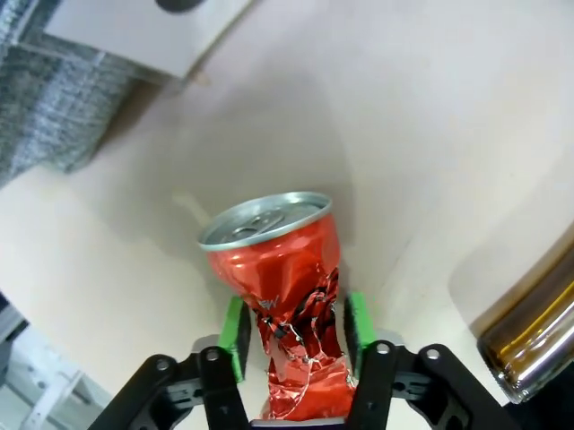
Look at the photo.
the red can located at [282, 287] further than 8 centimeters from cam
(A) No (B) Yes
B
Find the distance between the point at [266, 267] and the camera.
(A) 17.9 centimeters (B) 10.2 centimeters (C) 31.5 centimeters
B
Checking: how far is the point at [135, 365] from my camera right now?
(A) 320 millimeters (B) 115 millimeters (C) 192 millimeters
C
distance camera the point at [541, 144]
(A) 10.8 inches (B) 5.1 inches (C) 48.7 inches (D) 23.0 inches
B
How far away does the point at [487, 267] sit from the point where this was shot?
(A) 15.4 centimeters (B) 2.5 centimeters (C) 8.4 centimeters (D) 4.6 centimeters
A
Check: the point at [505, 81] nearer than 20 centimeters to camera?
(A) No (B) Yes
B
